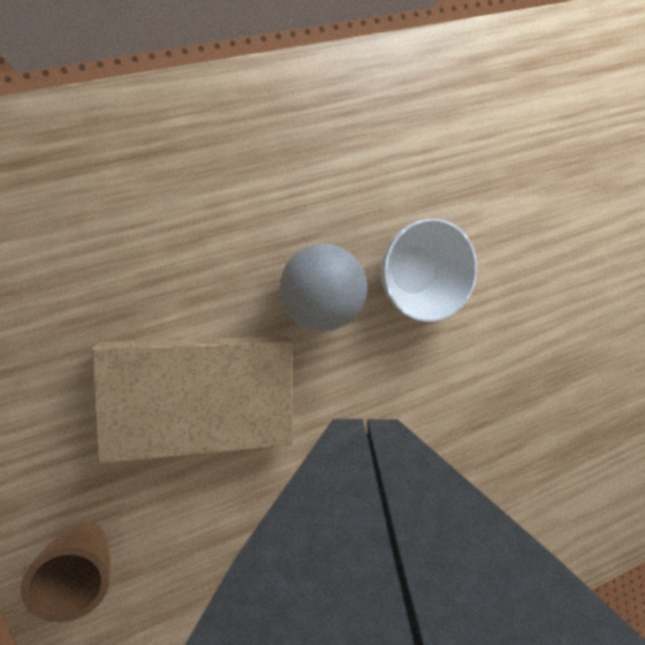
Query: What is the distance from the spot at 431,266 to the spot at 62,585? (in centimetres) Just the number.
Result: 38
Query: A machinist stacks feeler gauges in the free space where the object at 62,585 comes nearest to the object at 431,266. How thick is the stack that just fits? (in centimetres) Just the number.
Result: 28
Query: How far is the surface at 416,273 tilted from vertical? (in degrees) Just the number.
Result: 90
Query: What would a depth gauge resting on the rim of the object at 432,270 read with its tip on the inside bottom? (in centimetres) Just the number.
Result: 3
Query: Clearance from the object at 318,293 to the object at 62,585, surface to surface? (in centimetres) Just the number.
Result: 21
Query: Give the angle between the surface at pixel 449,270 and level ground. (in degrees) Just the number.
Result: 47
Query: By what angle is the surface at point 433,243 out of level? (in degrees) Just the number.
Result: 43
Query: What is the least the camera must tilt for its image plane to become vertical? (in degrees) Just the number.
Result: 73
